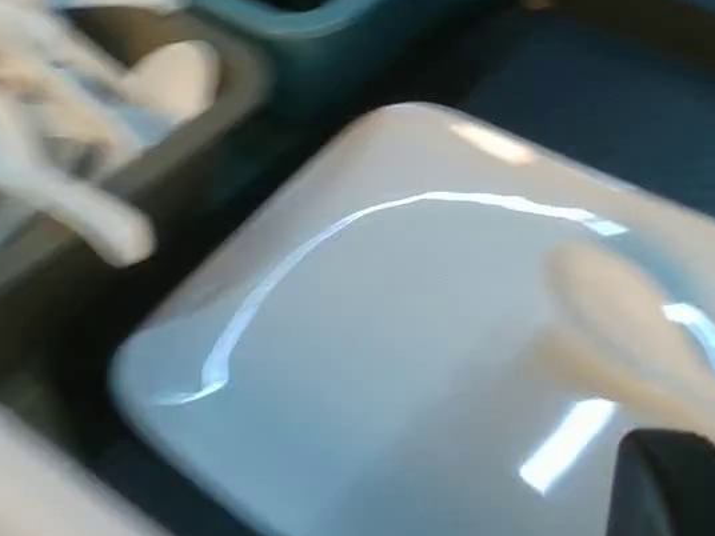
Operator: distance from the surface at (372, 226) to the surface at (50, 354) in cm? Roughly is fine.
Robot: 16cm
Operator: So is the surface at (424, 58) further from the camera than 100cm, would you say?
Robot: no
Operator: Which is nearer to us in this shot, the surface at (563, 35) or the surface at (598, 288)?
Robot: the surface at (598, 288)
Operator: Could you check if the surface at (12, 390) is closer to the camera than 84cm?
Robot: yes
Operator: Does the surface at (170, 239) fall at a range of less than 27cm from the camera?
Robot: no
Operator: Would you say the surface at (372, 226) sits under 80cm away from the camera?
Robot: yes
